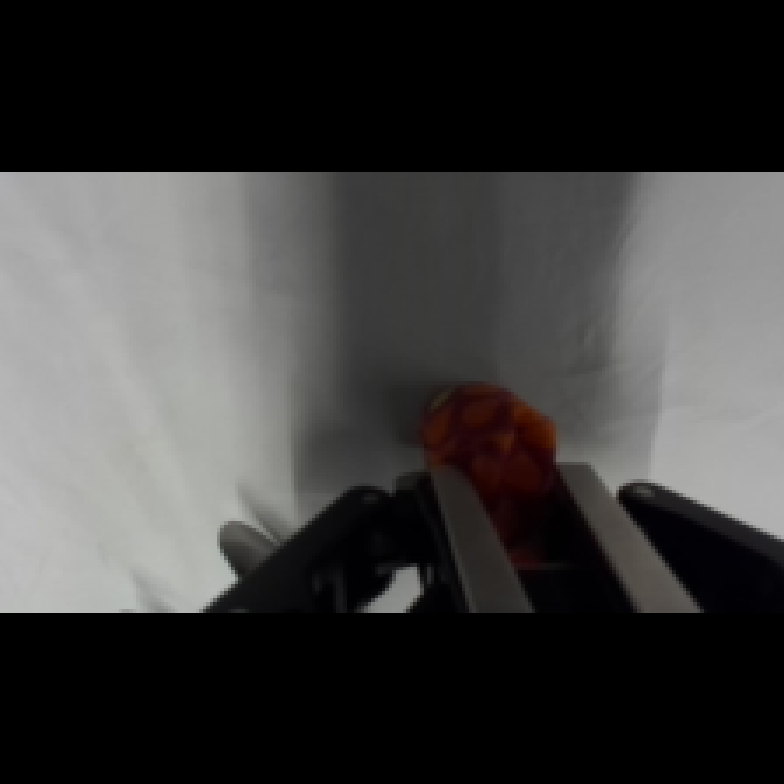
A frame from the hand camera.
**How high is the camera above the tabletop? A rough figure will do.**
15 centimeters

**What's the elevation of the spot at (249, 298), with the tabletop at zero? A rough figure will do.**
0 centimeters

